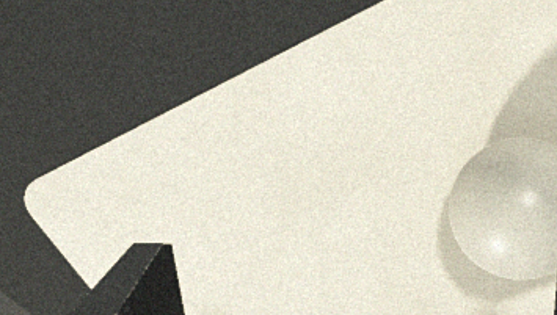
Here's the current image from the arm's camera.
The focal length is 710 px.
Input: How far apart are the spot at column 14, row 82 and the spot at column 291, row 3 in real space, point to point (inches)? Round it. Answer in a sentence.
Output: The segment joining the spot at column 14, row 82 and the spot at column 291, row 3 has a length of 4 inches.
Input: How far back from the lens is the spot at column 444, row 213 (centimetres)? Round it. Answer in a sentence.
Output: The estimated depth of the spot at column 444, row 213 from the camera is 24 centimetres.
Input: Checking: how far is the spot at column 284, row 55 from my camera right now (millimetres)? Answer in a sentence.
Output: From the lens, the spot at column 284, row 55 is about 227 millimetres away.
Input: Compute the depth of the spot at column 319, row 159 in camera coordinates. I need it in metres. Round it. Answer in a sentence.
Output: The depth of the spot at column 319, row 159 is 0.24 metres.
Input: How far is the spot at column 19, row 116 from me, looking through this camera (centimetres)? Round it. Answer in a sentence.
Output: Relative to the camera, the spot at column 19, row 116 sits at a depth of 25 centimetres.
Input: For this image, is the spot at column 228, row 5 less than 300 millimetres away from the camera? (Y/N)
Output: Y
